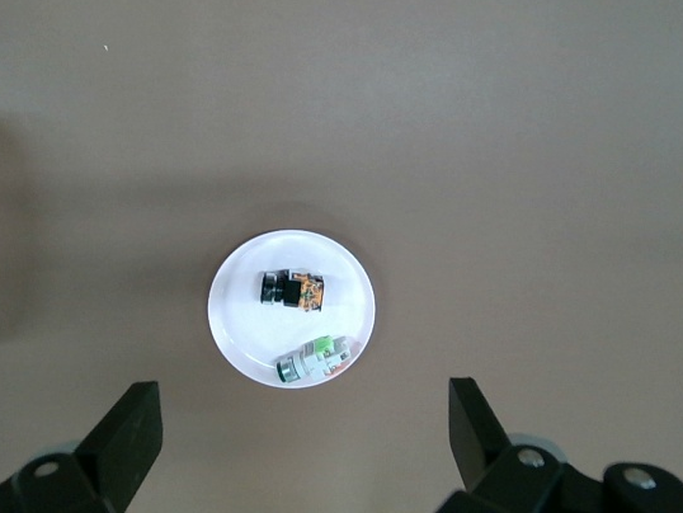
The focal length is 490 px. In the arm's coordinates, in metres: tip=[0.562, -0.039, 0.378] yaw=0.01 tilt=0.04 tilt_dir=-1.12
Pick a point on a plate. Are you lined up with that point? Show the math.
Plate: at (253, 332)
Going straight down, the gripper lands at: (316, 210)
Gap right in the image ≈ -0.074 m
Gap up in the image ≈ -0.139 m
Image right, in the arm's axes = (cos(yaw), sin(yaw)) = (cos(0.01), sin(0.01)) = (1.000, 0.010)
Image up, in the arm's axes = (-sin(yaw), cos(yaw)) = (-0.010, 1.000)
Move = gap right · image right + gap up · image up = -0.074 · (1.000, 0.010) + (-0.139) · (-0.010, 1.000) = (-0.073, -0.140) m
Target = tip + move = (0.562, -0.039) + (-0.073, -0.140) = (0.489, -0.179) m
Length of the move = √((-0.073)² + (-0.140)²) = 0.158 m
Lined up (within 0.02 m)? 0.158 ≥ 0.02, so no
